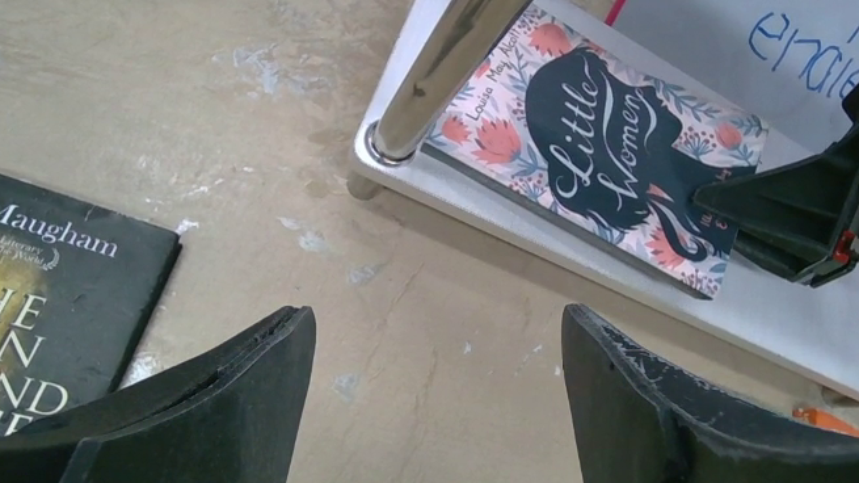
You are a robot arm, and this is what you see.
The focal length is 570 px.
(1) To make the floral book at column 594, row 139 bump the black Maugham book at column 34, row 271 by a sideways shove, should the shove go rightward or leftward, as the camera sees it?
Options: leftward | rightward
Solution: leftward
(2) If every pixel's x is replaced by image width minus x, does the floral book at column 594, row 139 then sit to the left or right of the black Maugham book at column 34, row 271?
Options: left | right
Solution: left
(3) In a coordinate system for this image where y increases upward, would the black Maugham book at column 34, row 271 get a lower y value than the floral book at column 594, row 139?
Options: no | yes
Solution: yes
